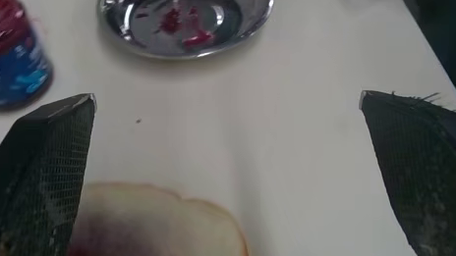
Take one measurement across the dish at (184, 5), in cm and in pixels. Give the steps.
True size ≈ 13.9 cm
Endpoints: (98, 5), (272, 5)
Size in the image = 272 - 98 = 174 px
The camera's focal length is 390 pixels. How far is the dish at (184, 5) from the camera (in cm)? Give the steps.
Depth = focal length · true size / size in the image = 390 · 13.9 / 174 = 31.2 cm
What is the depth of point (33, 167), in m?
0.065
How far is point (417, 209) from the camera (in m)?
0.077
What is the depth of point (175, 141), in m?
0.248
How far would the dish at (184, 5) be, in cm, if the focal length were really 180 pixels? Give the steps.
Depth = focal length · true size / size in the image = 180 · 13.9 / 174 = 14.4 cm
